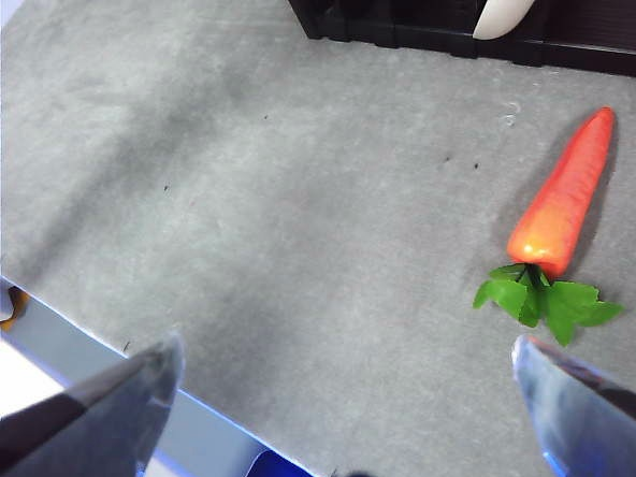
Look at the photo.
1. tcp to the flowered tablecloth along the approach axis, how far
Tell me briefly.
This photo doesn't show any flowered tablecloth.
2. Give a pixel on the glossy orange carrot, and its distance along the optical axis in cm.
(562, 198), 31.5 centimetres
